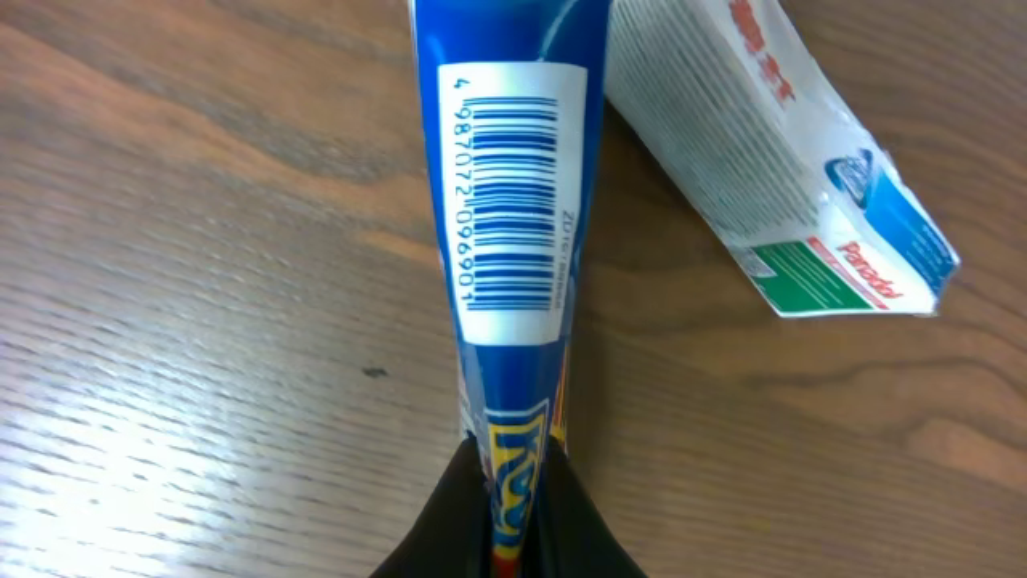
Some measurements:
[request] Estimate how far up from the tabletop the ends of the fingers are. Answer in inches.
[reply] 2.9 inches
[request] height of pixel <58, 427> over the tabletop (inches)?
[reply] 0.0 inches
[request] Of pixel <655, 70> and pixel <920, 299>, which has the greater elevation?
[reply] pixel <920, 299>
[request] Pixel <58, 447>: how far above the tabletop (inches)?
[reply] 0.0 inches
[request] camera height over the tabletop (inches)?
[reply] 6.5 inches
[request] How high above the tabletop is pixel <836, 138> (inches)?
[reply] 1.9 inches
